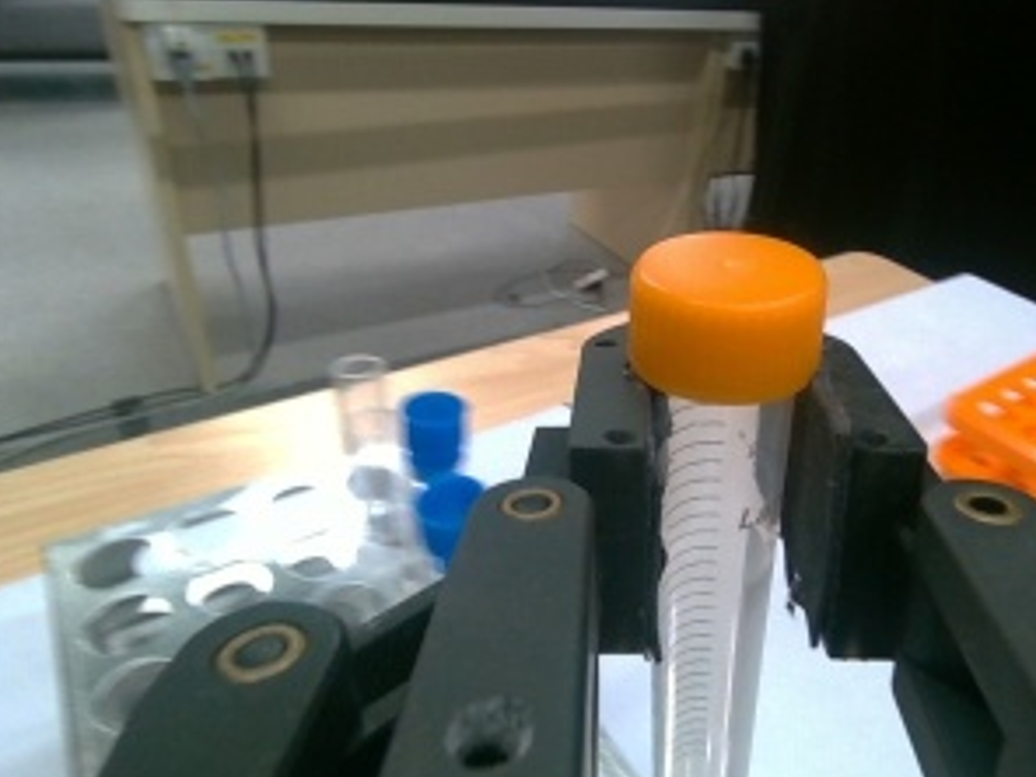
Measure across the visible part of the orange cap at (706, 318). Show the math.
Actual size ≈ 2.2 cm
Opposite edges: (631, 318), (824, 318)
Size in the image = 824 - 631 = 193 px
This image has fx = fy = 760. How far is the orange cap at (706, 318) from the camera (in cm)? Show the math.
Depth = focal length · actual size / size in the image = 760 · 2.2 / 193 = 8.7 cm
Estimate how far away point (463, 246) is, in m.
2.234
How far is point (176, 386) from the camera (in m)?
1.519
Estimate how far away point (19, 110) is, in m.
2.980
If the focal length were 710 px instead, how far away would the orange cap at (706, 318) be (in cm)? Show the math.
Depth = focal length · actual size / size in the image = 710 · 2.2 / 193 = 8.1 cm
